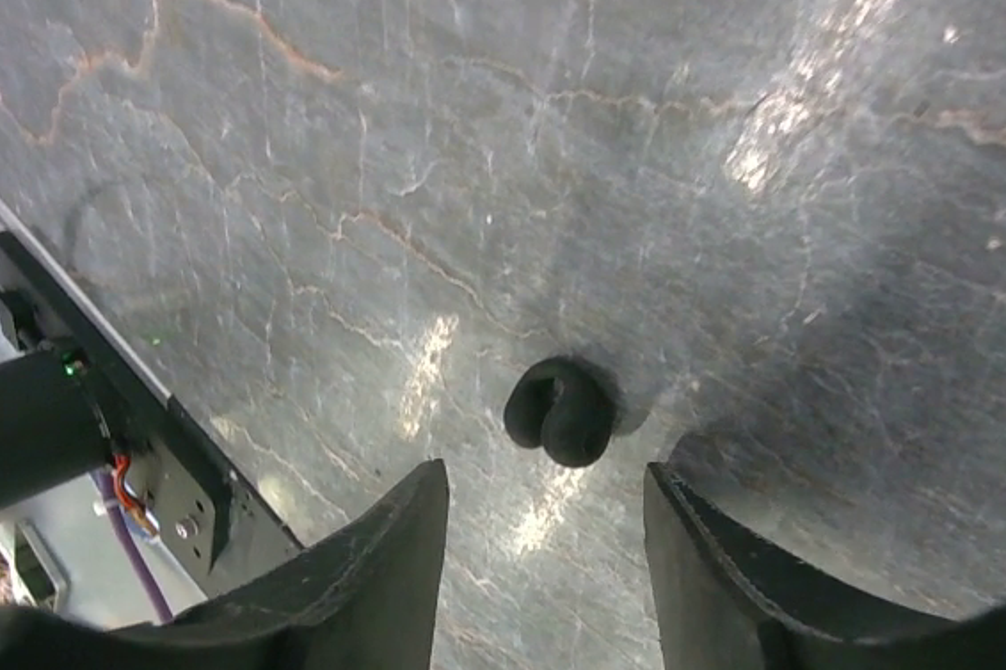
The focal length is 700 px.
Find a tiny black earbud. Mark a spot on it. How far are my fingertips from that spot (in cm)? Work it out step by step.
Where the fingertips would meet: at (545, 477), depth ≈ 14.9 cm
Tiny black earbud: at (560, 409), depth ≈ 14.9 cm
Ahead = object depth - fingertip depth = 14.9 - 14.9 = 0.0 cm
Right of the fingertips ≈ 0.3 cm
Down from the fingertips ≈ -1.4 cm
Total distance = sqrt(ahead^2 + right^2 + down^2) = sqrt(0.0^2 + 0.3^2 + (-1.4)^2) = 1.4 cm
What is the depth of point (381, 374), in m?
0.202
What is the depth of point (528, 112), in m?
0.137
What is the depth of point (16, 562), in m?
0.652
